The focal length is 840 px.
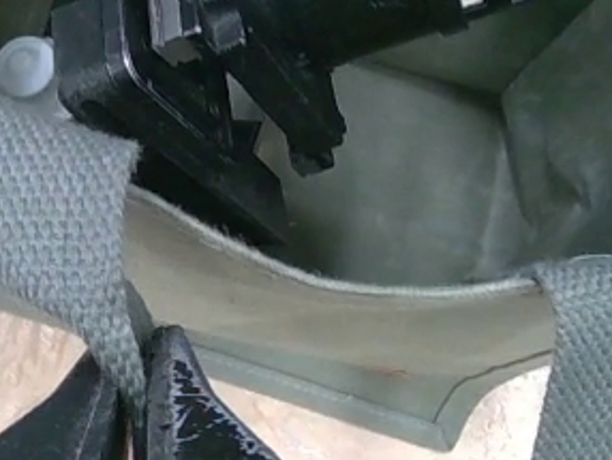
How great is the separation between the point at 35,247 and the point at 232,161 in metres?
0.076

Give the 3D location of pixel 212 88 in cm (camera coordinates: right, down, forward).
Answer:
(-2.1, -3.1, 18.4)

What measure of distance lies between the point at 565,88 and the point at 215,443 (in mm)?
335

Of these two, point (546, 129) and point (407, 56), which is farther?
point (407, 56)

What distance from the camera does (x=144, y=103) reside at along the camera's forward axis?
0.527 ft

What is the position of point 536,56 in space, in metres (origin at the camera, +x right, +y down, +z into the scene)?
(0.112, -0.086, 0.426)

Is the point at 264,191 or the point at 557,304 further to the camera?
the point at 264,191

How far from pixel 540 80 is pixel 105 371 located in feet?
1.147

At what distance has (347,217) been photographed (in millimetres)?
457

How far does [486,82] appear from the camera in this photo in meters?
0.470

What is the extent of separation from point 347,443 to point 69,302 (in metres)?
0.322

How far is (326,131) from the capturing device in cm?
20.8

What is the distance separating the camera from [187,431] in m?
0.095

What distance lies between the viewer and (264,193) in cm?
21.9

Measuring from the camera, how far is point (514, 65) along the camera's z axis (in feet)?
1.466

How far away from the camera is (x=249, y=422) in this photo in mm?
414

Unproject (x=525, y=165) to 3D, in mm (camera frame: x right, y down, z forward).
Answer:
(111, -33, 447)

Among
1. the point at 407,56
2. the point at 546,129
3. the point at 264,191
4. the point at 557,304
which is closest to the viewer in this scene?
the point at 557,304

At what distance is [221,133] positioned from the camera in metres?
0.186

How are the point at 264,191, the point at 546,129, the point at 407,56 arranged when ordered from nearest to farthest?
the point at 264,191, the point at 546,129, the point at 407,56

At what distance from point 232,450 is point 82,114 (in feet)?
0.302

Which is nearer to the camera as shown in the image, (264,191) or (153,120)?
(153,120)
